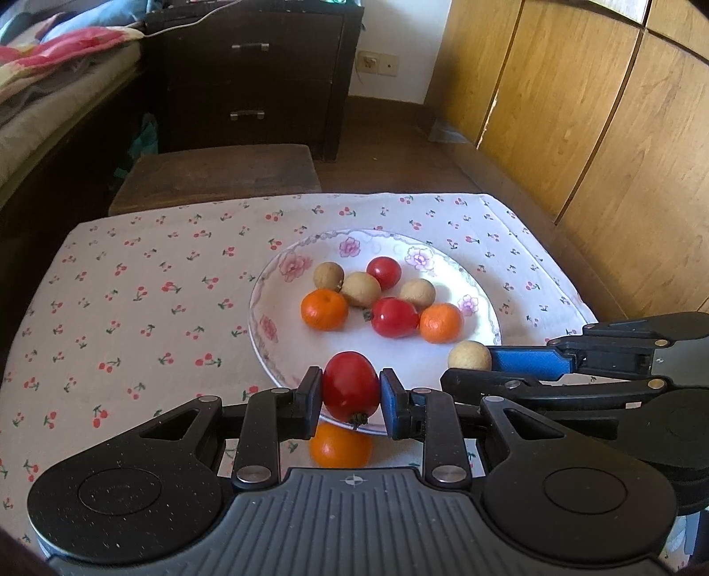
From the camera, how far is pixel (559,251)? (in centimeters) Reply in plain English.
Measured from the camera, pixel (559,251) is 72.5 centimeters away.
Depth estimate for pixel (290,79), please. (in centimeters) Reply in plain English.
Pixel (290,79) has a depth from the camera of 71.3 centimeters.
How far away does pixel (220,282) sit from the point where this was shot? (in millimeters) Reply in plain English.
From the viewpoint of this photo, pixel (220,282) is 270 millimeters away.
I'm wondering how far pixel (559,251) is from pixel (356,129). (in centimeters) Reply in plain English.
Pixel (356,129) and pixel (559,251) are 86.2 centimeters apart.
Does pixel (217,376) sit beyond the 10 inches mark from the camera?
no
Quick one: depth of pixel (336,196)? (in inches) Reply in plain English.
In camera coordinates, pixel (336,196) has a depth of 14.6 inches.
